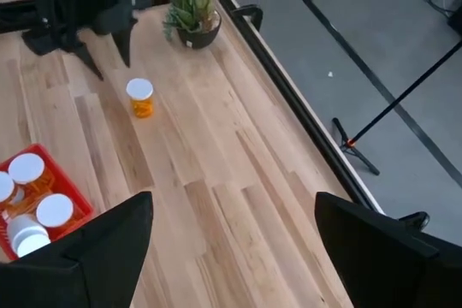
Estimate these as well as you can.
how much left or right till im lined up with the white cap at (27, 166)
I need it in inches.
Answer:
left: 9.9 in
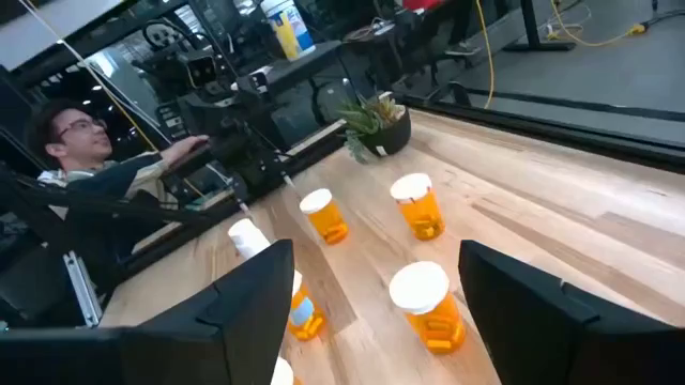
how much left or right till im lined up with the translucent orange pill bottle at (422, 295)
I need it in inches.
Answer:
right: 1.7 in
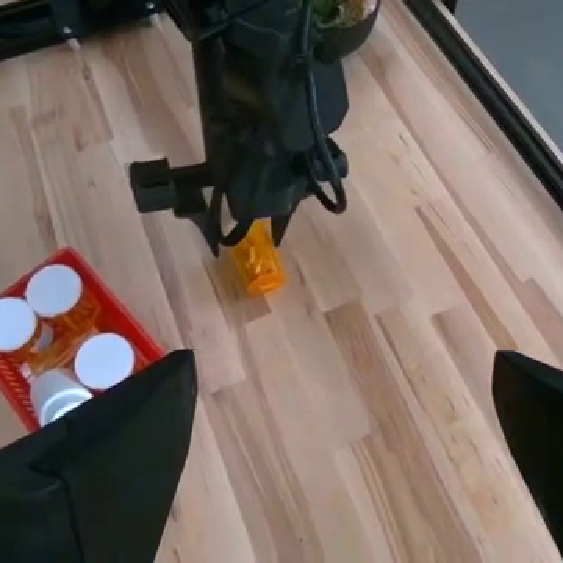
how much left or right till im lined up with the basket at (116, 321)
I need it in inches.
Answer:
left: 6.6 in
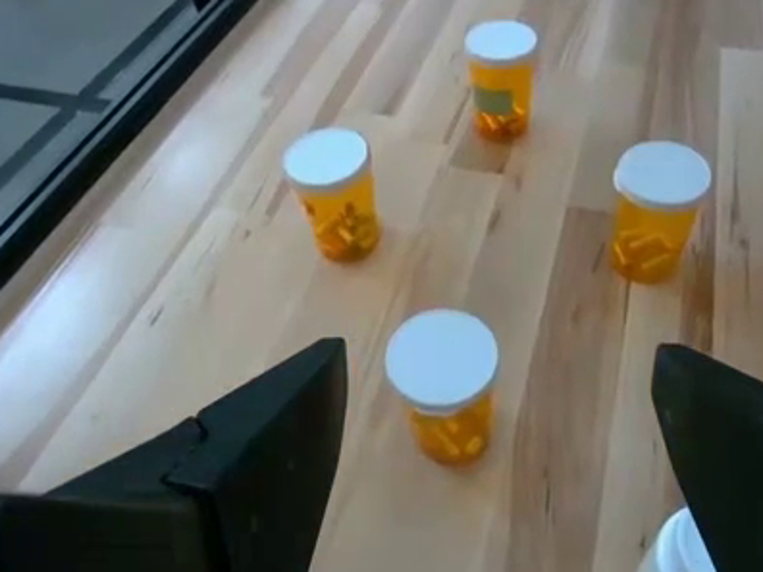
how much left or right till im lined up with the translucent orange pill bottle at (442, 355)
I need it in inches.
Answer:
left: 0.6 in
